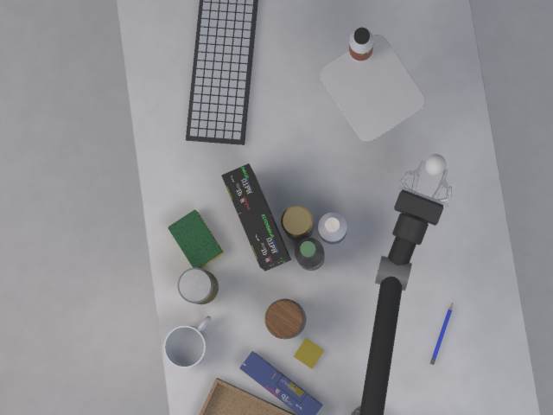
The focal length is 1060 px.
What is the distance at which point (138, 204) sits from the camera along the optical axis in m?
3.221

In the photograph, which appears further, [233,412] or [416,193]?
[233,412]

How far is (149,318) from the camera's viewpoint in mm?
3179

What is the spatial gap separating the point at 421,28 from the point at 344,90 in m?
0.326

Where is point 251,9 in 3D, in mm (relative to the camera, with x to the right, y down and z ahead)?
(-56, -437, 2341)

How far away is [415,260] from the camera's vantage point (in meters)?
2.272

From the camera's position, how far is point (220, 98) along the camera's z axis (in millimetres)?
2322

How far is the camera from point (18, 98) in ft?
10.772

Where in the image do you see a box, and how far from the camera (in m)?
(256, 217), 2.152 m

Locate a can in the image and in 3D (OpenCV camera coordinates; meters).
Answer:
(198,286), at (-0.161, 0.163, 2.184)

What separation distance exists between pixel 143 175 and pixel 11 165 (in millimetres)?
1069

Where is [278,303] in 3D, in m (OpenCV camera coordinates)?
(0.004, 0.195, 2.165)

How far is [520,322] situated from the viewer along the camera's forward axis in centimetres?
224.4

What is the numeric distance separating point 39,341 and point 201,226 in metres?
1.134

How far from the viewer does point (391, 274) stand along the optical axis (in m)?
2.061

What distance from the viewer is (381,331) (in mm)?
2004

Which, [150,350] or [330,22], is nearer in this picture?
[330,22]

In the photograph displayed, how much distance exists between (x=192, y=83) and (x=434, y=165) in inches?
23.44
